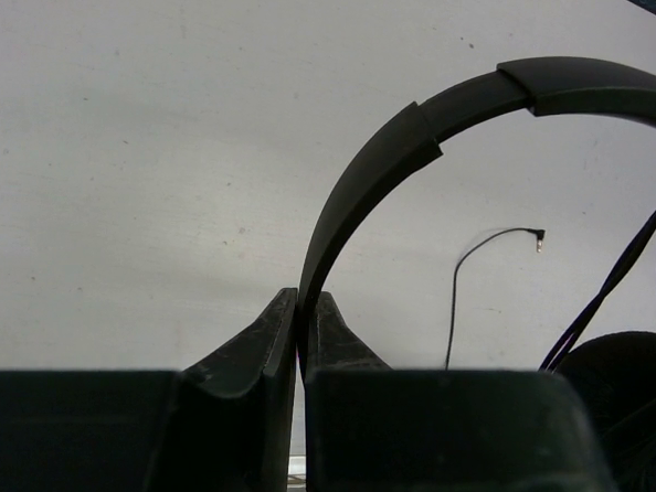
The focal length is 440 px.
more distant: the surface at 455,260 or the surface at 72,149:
The surface at 455,260
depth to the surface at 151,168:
0.38 meters
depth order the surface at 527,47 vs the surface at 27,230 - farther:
The surface at 527,47
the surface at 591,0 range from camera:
0.65 meters
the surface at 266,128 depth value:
0.43 meters
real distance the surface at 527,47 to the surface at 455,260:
0.32 meters
